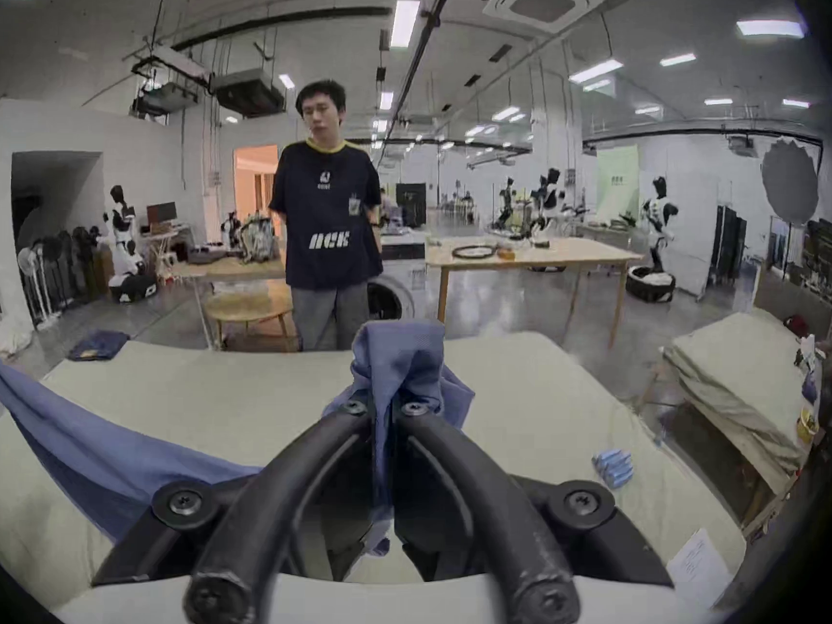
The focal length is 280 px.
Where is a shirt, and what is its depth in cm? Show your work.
Pixel: (326, 193)
Edge pixels: (324, 151), (327, 289)
Span in pixels = sqrt((327 - 324)**2 + (289 - 151)**2) = 138 px
Real span ~ 58.6 cm
Depth = focal length * real span / span in pixels = 280 * 58.6 / 138 = 118.9 cm
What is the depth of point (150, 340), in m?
1.857
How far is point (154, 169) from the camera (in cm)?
401.3
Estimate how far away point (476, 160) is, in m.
6.964
